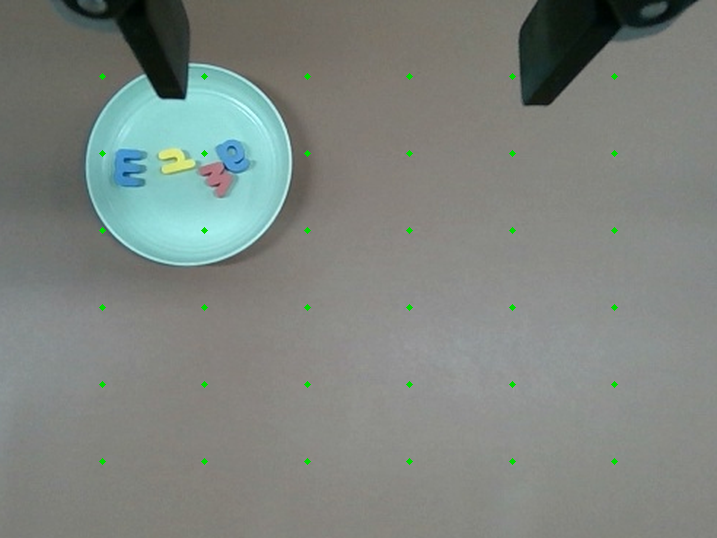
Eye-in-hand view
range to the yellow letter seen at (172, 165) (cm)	55.2
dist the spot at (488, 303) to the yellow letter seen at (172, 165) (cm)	34.4
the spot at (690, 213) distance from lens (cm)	59.8
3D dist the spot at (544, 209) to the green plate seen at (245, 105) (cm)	31.9
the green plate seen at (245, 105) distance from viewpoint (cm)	56.2
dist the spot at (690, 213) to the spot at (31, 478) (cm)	71.1
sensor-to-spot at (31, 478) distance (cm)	52.4
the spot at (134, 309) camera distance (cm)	54.6
